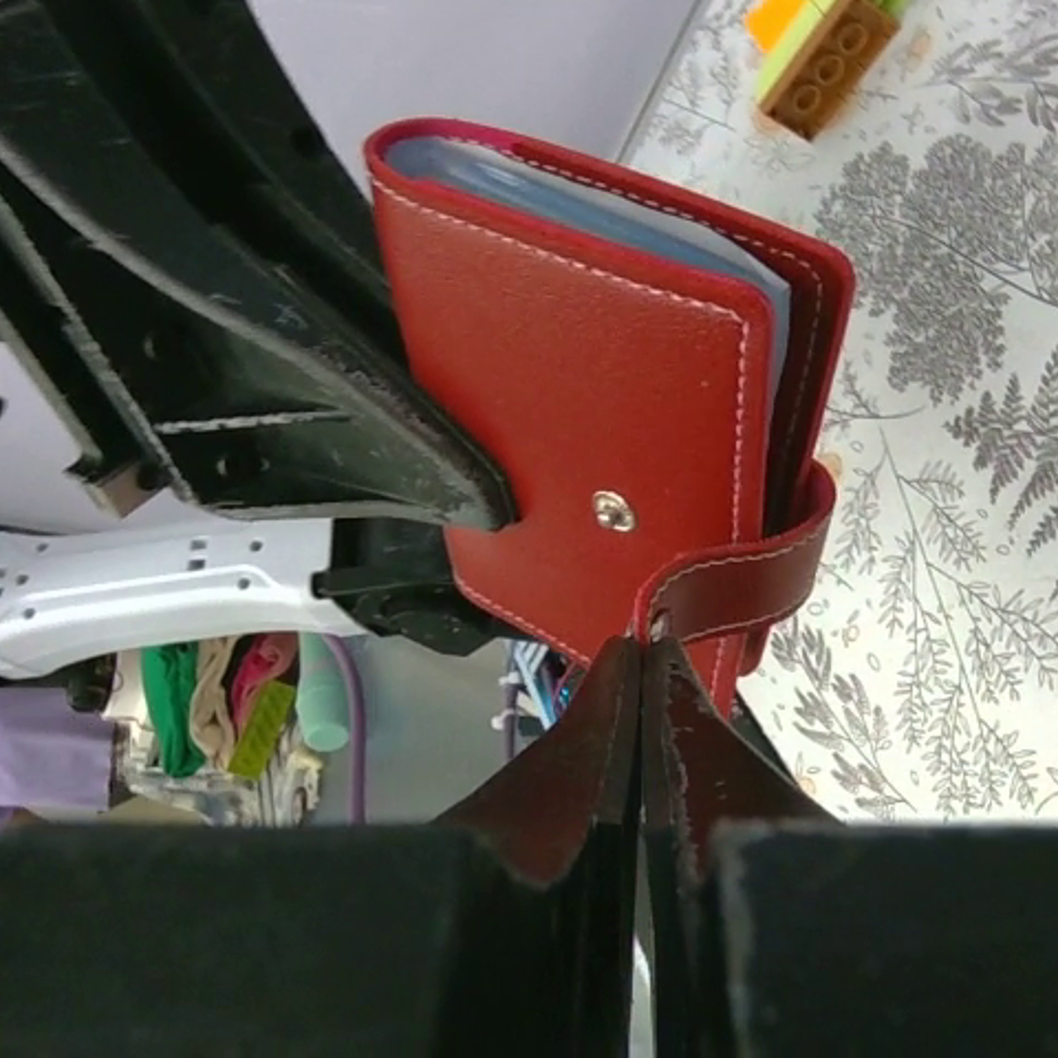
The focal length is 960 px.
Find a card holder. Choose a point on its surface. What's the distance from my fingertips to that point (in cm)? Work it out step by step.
Where the fingertips would meet: at (643, 657), depth ≈ 14.9 cm
Card holder: at (616, 358), depth ≈ 14.0 cm
Forward = object depth - fingertip depth = 14.0 - 14.9 = -0.9 cm
Right of the fingertips ≈ -0.4 cm
Down from the fingertips ≈ -4.5 cm
Distance = √(forward² + right² + down²) = √((-0.9)² + (-0.4)² + (-4.5)²) = 4.6 cm
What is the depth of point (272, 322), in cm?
17.4
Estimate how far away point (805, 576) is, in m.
0.157
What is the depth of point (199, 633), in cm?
47.5
